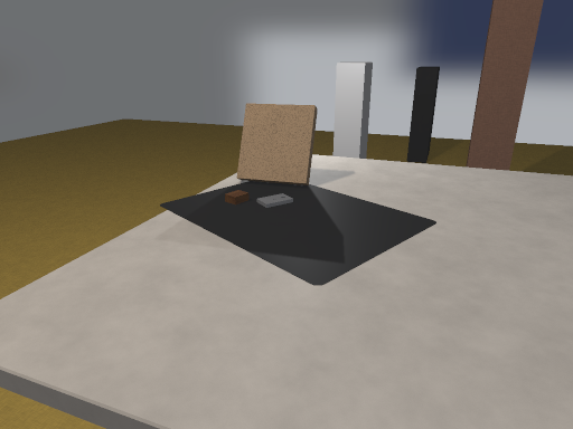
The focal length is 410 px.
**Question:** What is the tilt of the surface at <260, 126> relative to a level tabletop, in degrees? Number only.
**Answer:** 65

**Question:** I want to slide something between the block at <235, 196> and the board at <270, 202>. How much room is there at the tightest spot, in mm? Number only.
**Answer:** 22

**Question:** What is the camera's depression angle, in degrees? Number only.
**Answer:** 21

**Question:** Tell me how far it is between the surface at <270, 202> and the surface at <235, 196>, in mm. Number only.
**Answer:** 74

